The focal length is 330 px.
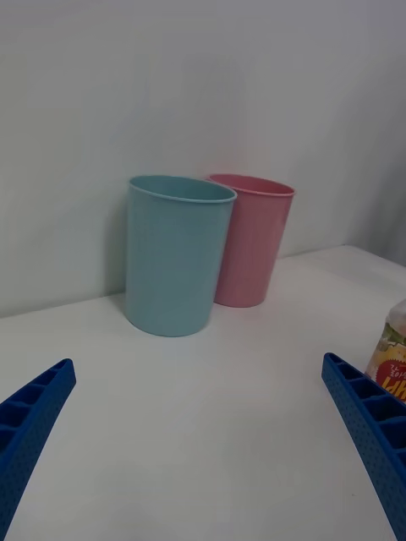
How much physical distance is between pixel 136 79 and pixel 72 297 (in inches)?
14.01

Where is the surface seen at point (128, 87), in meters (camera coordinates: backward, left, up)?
(-0.486, 0.108, 0.273)

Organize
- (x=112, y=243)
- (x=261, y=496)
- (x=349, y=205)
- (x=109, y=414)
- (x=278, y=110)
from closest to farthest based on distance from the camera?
(x=261, y=496)
(x=109, y=414)
(x=112, y=243)
(x=278, y=110)
(x=349, y=205)

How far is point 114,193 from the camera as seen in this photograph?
536mm

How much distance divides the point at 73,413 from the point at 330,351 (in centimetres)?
37.6

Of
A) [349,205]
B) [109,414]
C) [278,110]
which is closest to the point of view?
[109,414]

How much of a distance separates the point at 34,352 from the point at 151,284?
0.578ft

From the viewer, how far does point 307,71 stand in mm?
683

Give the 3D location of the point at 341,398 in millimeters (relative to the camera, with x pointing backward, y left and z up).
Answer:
(-126, -53, -48)

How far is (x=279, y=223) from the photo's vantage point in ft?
1.845

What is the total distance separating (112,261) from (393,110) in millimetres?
862

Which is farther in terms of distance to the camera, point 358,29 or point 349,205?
point 349,205

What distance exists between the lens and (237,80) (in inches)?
23.32

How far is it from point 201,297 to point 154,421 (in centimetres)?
19.5

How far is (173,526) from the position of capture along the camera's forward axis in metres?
0.262

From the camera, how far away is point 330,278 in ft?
2.574

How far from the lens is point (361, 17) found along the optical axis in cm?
71.8

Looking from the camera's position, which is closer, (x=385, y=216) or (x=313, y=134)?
(x=313, y=134)

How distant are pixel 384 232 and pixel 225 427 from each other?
3.382 feet

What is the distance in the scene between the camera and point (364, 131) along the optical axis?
87.0 centimetres

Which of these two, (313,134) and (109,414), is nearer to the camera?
(109,414)

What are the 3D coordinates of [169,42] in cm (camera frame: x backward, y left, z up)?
(-49.7, 4.9, 34.7)

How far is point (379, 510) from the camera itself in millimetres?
299
